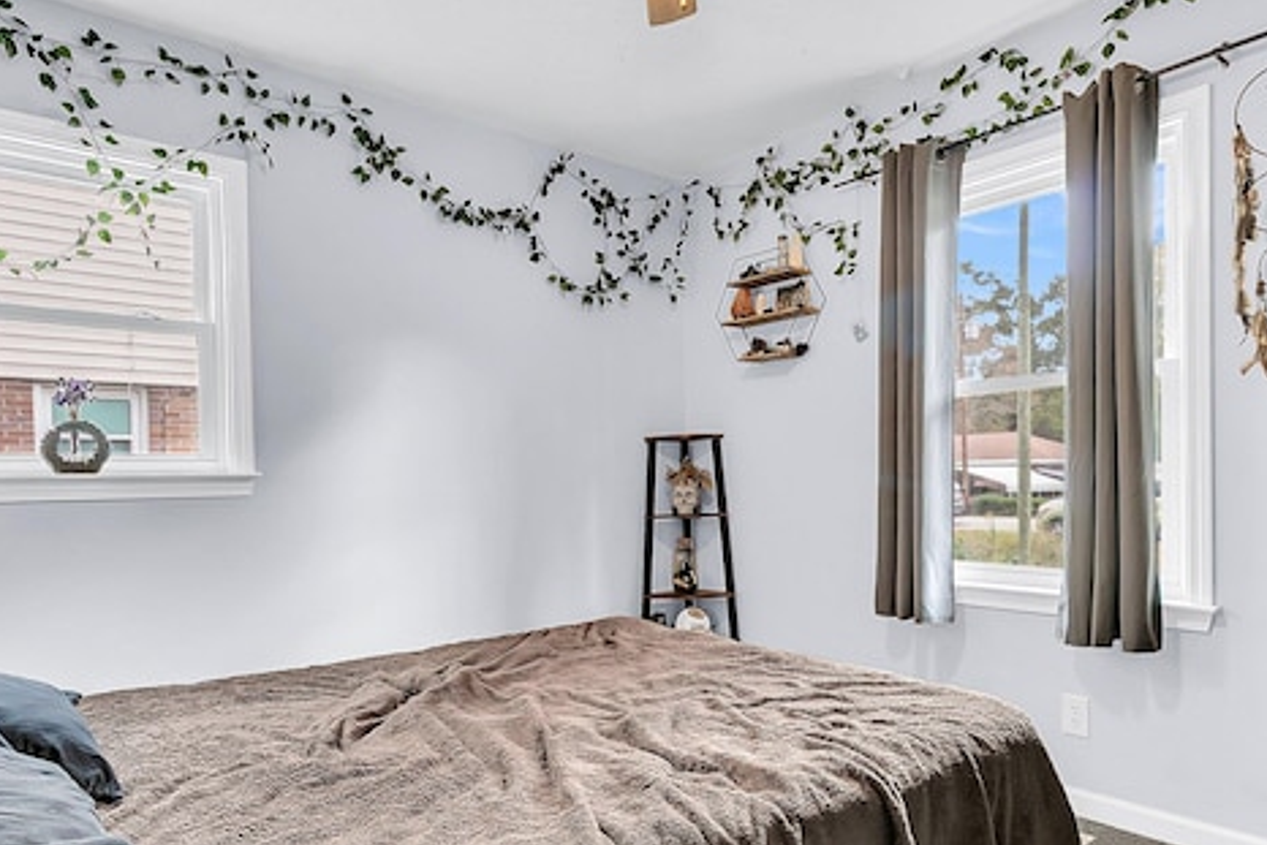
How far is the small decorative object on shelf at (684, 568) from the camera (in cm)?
424.2
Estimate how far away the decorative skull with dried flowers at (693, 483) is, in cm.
414.5
